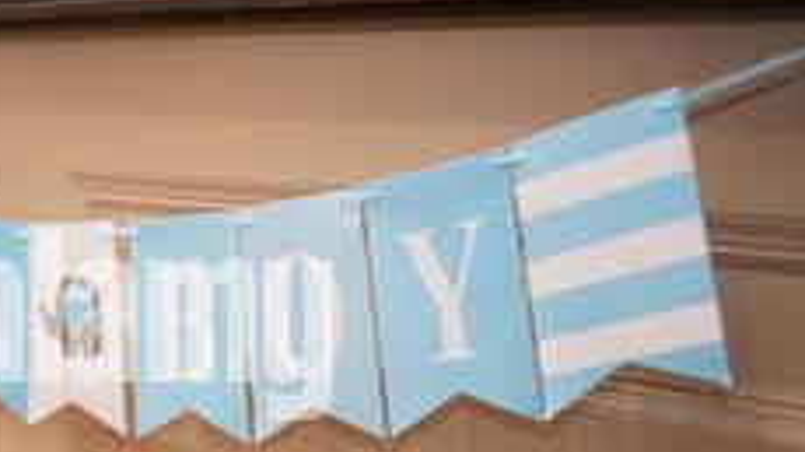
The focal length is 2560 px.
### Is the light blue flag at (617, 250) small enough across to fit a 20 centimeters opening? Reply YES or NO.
YES

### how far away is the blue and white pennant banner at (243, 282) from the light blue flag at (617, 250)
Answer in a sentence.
The real-world distance between the light blue flag at (617, 250) and the blue and white pennant banner at (243, 282) is approximately 39 centimeters.

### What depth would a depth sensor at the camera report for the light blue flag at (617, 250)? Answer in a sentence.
The z-distance from the camera to the light blue flag at (617, 250) is 197 centimeters.

